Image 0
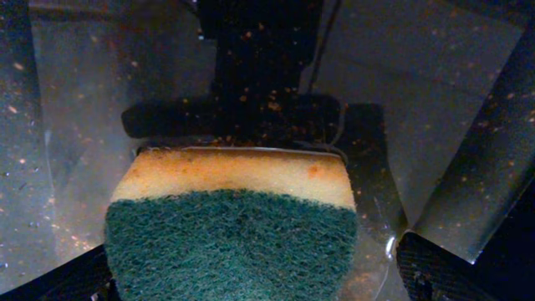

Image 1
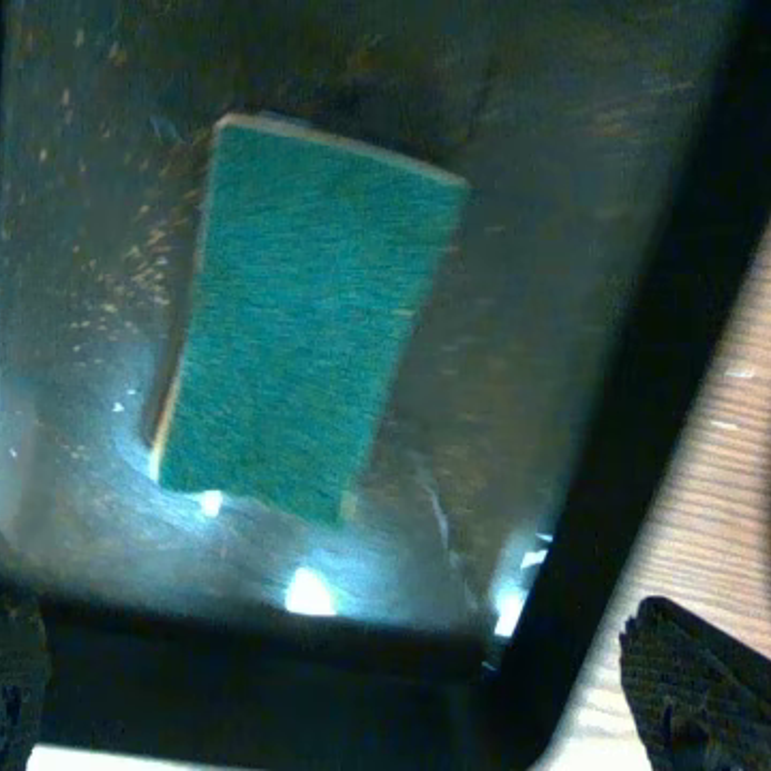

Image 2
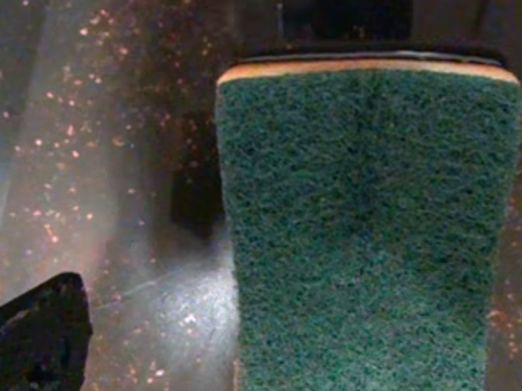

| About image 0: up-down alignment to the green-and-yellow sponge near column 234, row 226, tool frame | 30 millimetres up |
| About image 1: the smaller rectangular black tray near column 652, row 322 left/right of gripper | right |
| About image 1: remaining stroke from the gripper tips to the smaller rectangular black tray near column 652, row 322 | 102 millimetres |
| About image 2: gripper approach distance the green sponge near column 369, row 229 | 5 millimetres |
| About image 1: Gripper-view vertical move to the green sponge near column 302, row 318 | up |
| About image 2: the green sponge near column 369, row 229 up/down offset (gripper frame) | 13 millimetres up |
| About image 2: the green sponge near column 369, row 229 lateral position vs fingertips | 11 millimetres to the right |
